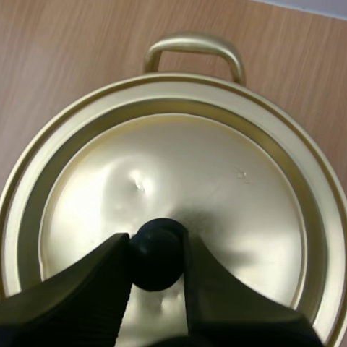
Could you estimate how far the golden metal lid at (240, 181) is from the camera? Approximately 13.9 centimeters.
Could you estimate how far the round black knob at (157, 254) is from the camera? Approximately 11.6 centimeters.
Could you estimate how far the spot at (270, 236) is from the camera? Approximately 13.4 centimeters.
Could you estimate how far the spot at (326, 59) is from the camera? Approximately 20.8 centimeters.
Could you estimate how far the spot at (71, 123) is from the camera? Approximately 14.7 centimeters.
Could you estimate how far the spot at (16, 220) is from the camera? Approximately 14.7 centimeters.
